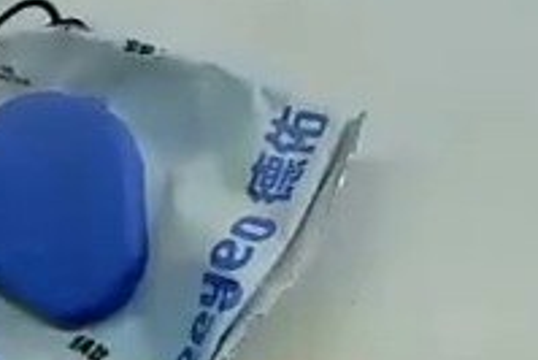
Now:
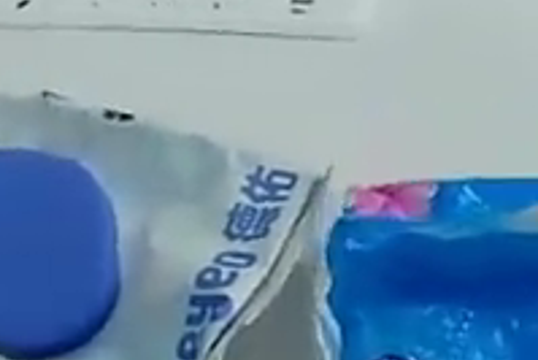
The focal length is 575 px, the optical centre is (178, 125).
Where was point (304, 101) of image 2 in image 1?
out of view
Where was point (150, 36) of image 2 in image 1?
out of view
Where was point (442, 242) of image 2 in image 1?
out of view
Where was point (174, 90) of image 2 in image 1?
out of view
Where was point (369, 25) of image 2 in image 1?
out of view
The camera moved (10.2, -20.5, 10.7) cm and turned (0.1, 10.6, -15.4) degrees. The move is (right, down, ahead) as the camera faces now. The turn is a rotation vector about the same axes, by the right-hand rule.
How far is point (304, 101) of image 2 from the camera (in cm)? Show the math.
Match in image 1: out of view, so can't triangulate
Estimated depth ≈ 26.7 cm
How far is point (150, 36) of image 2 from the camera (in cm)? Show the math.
Match in image 1: out of view, so can't triangulate
Estimated depth ≈ 33.6 cm
